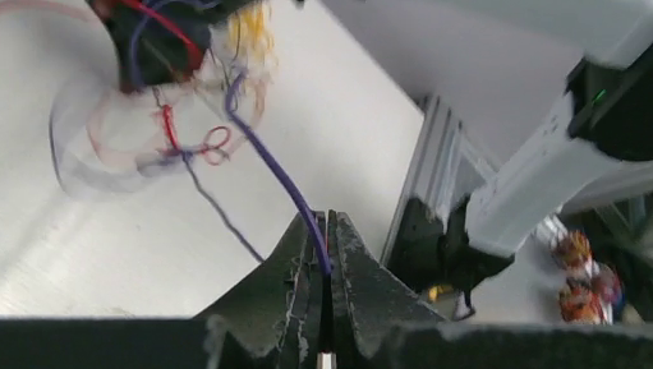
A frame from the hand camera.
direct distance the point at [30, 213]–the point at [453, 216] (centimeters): 43.3
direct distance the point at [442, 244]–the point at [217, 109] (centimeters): 30.0
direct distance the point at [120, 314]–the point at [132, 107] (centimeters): 19.3
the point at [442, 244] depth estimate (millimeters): 648
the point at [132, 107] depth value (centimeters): 52.4
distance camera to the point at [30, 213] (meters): 0.436
